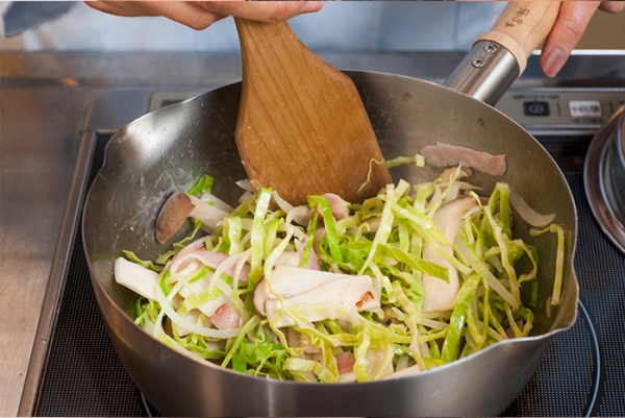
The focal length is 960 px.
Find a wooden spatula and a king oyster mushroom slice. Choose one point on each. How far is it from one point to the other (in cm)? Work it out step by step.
Wooden spatula: pixel (302, 121), depth ≈ 46.7 cm
King oyster mushroom slice: pixel (313, 293), depth ≈ 43.2 cm
Difference in the image plane ≈ 8.1 cm
Depth difference = 46.7 - 43.2 = 3.5 cm
Straight-line distance = √(difference in the image plane² + depth difference²) = √(8.1² + 3.5²) = 8.8 cm
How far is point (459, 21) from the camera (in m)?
0.597
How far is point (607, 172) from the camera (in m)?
0.492
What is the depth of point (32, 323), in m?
0.462
